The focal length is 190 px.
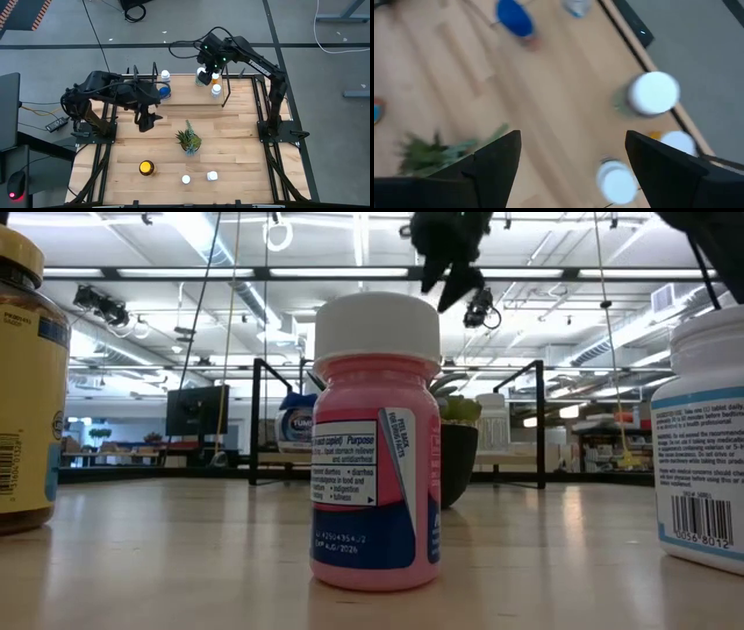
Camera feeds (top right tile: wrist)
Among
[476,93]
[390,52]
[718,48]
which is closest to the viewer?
[476,93]

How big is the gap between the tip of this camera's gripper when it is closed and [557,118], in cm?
23.8

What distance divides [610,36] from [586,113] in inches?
5.80

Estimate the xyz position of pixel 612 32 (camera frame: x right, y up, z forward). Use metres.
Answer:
(0.100, 0.134, 0.345)

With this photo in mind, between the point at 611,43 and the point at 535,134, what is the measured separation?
0.760 ft

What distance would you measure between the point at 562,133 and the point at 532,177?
123 mm

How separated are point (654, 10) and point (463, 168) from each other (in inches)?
55.87

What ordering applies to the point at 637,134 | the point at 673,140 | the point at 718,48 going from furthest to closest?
the point at 718,48, the point at 673,140, the point at 637,134

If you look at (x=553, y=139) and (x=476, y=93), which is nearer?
(x=553, y=139)

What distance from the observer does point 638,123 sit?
1.077 feet

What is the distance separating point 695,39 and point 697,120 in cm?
49.6

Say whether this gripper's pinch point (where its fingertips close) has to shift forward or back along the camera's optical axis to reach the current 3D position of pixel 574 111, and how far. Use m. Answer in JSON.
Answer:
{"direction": "forward", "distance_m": 0.234}

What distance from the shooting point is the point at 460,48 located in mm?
431

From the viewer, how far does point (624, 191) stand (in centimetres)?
23.5

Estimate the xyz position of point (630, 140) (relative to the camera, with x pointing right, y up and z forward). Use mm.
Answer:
(39, -19, 102)

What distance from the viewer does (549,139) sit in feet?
1.278

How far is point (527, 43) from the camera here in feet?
1.092

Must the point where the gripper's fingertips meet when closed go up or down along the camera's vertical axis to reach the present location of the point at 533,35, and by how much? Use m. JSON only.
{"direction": "up", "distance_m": 0.134}

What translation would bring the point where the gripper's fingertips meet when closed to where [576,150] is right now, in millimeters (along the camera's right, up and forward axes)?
(23, -62, 229)

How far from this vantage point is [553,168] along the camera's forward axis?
384 mm

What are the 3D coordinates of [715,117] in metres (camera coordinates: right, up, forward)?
(0.922, -0.070, 1.085)

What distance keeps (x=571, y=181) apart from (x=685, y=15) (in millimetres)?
1296

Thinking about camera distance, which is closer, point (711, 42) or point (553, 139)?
point (553, 139)

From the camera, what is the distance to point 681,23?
114.7cm

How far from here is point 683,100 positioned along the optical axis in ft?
3.630

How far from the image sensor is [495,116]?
1.334ft

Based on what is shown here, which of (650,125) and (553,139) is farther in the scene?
(553,139)
